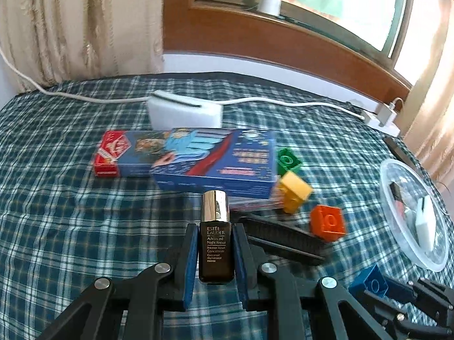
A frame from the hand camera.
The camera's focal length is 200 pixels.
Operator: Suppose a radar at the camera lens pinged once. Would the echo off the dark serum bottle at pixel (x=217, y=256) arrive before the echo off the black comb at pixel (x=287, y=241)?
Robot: yes
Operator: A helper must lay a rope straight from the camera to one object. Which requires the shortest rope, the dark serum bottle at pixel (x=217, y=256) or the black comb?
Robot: the dark serum bottle
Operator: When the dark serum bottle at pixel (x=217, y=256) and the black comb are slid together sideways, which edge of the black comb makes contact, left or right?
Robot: left
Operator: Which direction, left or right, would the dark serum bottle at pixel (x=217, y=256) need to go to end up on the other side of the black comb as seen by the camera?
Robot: right
